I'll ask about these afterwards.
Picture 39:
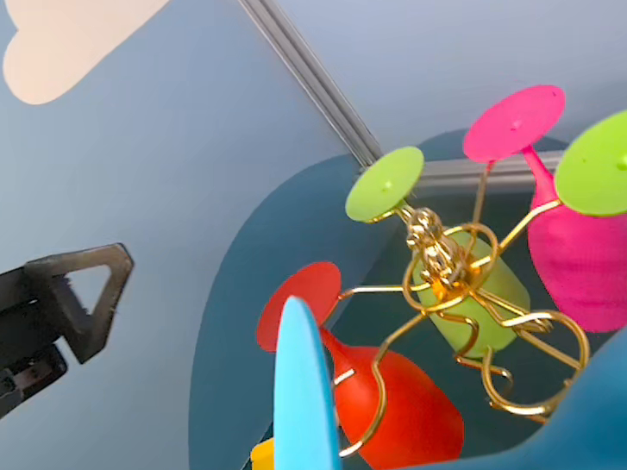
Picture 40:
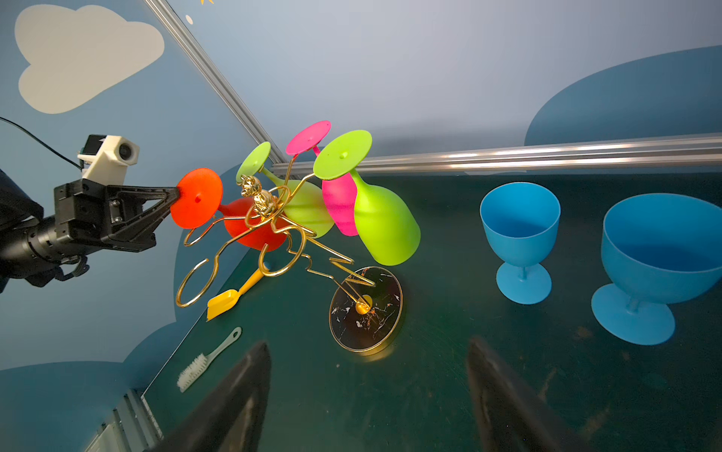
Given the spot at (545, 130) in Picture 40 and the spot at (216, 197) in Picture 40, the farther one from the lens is the spot at (545, 130) in Picture 40.
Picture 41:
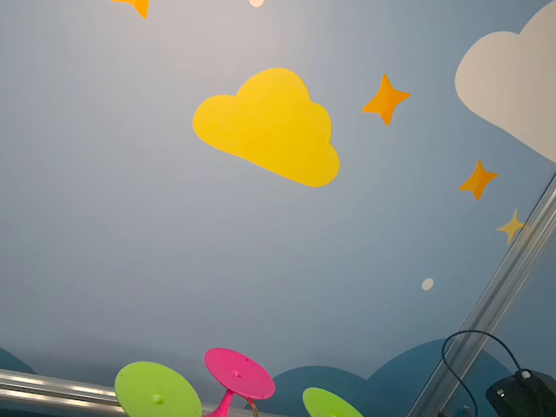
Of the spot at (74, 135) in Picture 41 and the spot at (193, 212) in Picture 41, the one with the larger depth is the spot at (193, 212) in Picture 41.
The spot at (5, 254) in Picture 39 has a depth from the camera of 75cm.
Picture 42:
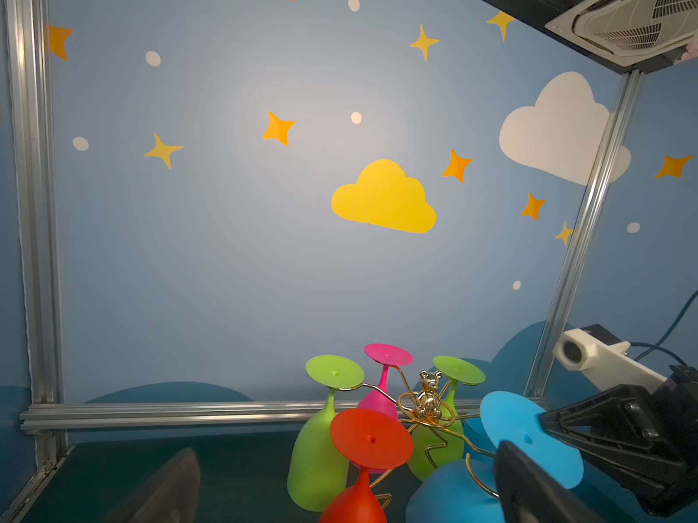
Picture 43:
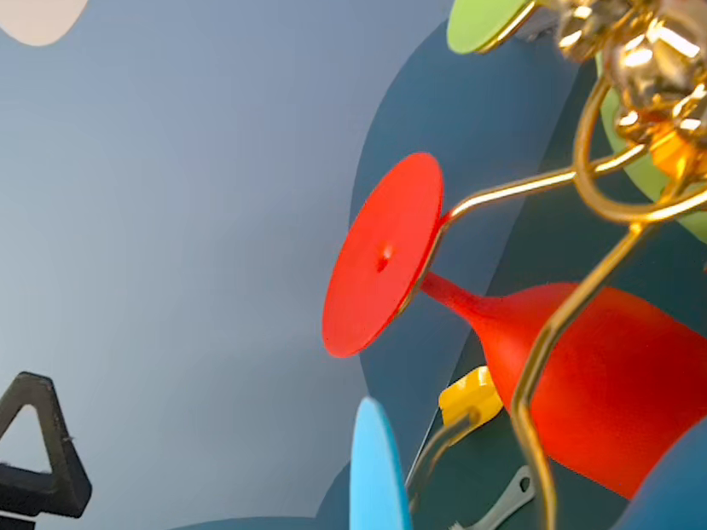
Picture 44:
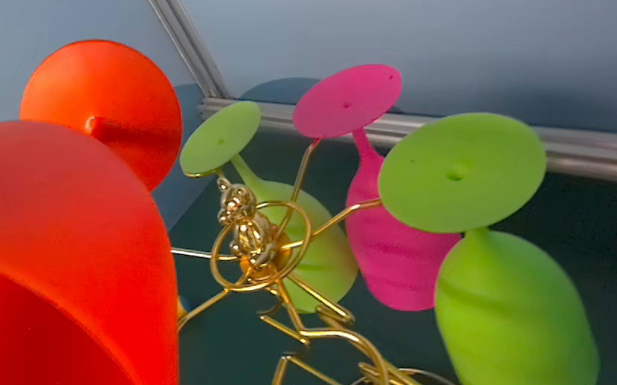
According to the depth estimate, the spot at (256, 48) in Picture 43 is 66cm from the camera.
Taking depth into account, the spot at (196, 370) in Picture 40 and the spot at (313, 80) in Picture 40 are 69cm apart.
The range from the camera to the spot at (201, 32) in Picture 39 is 87cm.
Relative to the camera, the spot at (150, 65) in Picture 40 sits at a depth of 66cm.
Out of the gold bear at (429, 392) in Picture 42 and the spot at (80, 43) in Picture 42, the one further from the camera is the spot at (80, 43) in Picture 42.
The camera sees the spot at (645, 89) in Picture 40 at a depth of 37cm.
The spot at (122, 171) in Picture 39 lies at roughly 82cm from the camera.
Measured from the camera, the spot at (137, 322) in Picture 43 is 65cm away.
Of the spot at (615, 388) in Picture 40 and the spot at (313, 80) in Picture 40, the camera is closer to the spot at (615, 388) in Picture 40.
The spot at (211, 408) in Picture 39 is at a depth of 91cm.
